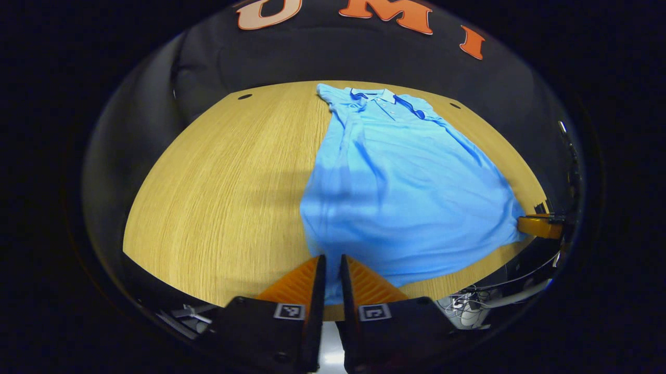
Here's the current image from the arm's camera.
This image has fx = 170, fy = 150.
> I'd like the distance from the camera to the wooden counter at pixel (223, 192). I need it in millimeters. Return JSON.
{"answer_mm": 204}
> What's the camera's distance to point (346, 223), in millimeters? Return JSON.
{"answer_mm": 177}
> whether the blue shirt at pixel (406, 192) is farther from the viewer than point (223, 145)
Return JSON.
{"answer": false}
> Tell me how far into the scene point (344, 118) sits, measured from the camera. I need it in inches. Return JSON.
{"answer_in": 11.9}
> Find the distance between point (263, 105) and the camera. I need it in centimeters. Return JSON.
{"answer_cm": 38.5}
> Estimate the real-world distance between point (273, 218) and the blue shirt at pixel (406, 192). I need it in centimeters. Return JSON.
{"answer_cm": 17.0}
